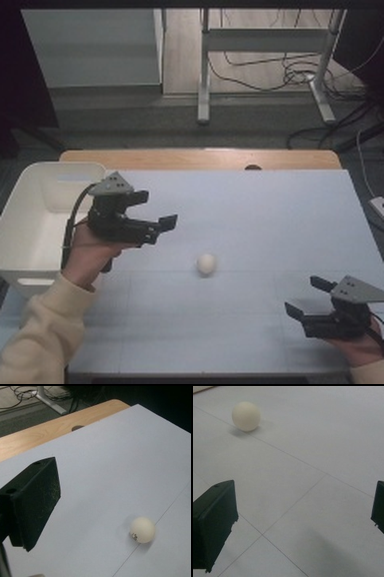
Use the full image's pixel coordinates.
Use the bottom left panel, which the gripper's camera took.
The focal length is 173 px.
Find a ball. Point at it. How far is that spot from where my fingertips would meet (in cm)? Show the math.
Where the fingertips would meet: at (127, 474), depth ~ 10.8 cm
Ball: at (142, 529), depth ~ 25.7 cm
Forward = object depth - fingertip depth = 25.7 - 10.8 = 14.9 cm
Right of the fingertips ~ 2.9 cm
Down from the fingertips ~ 7.6 cm
Distance = sqrt(forward**2 + right**2 + down**2) = sqrt(14.9**2 + 2.9**2 + 7.6**2) = 17.0 cm
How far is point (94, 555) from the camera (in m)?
0.254
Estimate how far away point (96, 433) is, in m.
0.457
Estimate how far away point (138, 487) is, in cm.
36.0
